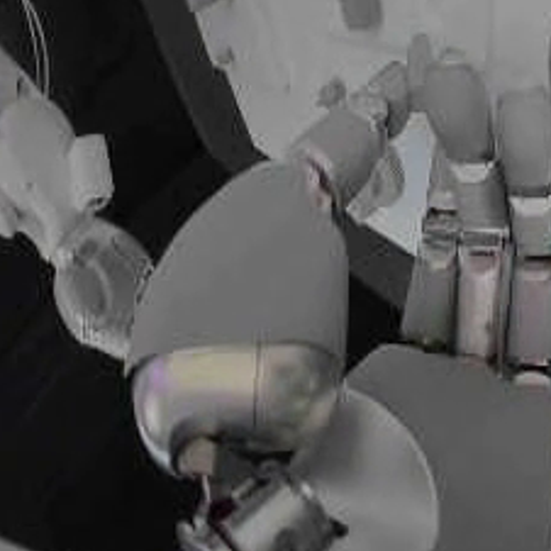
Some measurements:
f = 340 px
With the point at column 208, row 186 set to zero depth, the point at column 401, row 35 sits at -119 centimeters.
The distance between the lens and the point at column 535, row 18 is 8 centimeters.
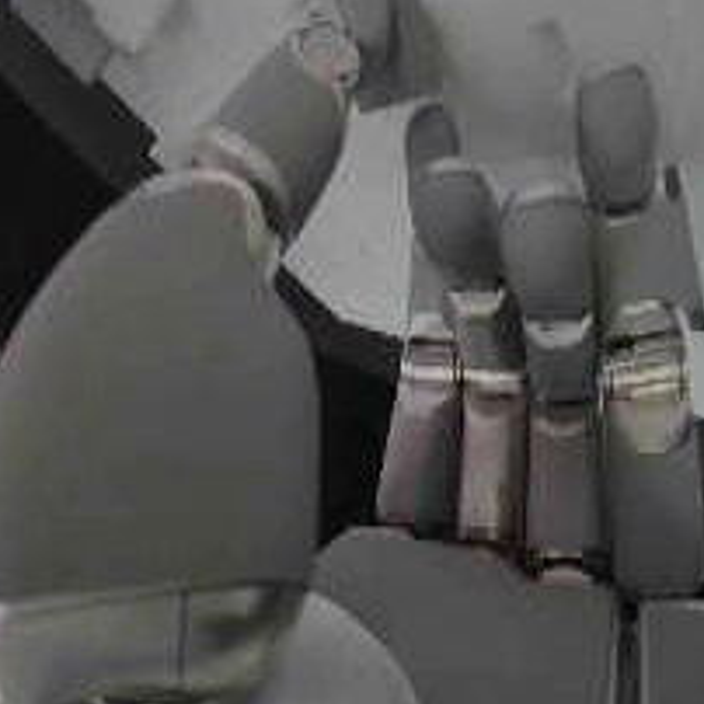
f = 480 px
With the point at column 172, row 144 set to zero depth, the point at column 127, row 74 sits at -4 centimeters.
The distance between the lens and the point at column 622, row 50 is 8 centimeters.
